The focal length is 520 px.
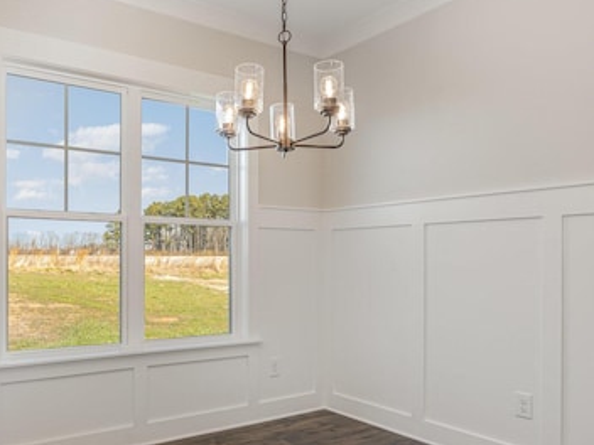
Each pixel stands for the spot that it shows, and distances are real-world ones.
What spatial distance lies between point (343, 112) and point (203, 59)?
177 cm

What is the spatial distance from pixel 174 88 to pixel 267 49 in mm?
918

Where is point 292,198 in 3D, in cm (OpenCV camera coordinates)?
(-6, -19, 426)

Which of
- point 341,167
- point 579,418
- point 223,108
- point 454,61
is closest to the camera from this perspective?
point 223,108

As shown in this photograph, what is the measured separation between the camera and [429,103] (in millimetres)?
3820

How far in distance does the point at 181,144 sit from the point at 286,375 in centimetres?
195

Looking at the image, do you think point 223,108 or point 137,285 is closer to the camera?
point 223,108

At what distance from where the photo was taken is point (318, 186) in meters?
4.45

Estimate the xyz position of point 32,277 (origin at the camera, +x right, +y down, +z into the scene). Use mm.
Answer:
(-1605, 328, 2948)

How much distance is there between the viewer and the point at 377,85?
13.7 ft

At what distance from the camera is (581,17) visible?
3.17 metres

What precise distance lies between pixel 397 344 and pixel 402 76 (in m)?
1.91

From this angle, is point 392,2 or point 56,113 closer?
point 56,113

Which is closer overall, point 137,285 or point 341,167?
point 137,285

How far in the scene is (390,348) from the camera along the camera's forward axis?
3.89 metres

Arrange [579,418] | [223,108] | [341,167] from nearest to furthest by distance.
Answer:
[223,108] < [579,418] < [341,167]

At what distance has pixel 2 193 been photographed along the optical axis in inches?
110

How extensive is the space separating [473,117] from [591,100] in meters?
0.65

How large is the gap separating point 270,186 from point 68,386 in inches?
82.6

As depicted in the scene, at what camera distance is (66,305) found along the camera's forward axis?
3087mm

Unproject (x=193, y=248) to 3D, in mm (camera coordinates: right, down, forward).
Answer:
(-765, 192, 3737)

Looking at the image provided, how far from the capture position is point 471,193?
354cm

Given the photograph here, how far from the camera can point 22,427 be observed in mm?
2742
